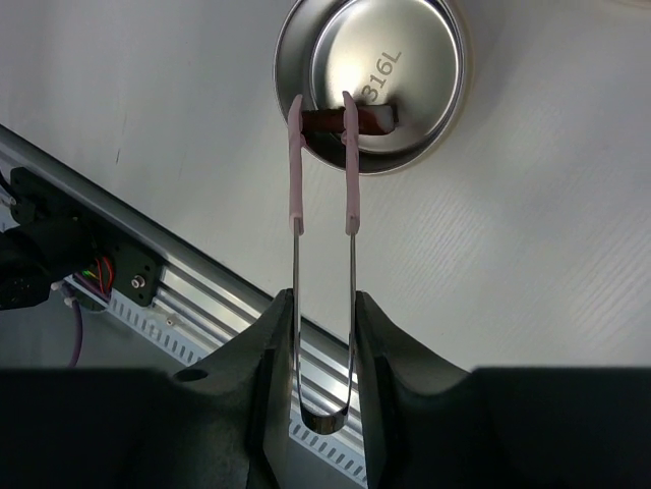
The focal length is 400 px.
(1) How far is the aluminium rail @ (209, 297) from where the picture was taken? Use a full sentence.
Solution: The aluminium rail @ (209, 297) appears at a camera distance of 39.9 centimetres.
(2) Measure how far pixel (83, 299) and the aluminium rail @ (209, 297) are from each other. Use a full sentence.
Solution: distance from pixel (83, 299) to the aluminium rail @ (209, 297) is roughly 19.0 centimetres
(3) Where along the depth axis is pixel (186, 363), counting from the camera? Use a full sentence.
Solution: From the lens, pixel (186, 363) is about 45.0 centimetres away.
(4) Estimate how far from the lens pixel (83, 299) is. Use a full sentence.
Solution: From the viewpoint of this photo, pixel (83, 299) is 47.4 centimetres away.
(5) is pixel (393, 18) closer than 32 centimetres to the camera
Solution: Yes
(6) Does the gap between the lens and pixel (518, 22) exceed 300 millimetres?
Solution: No
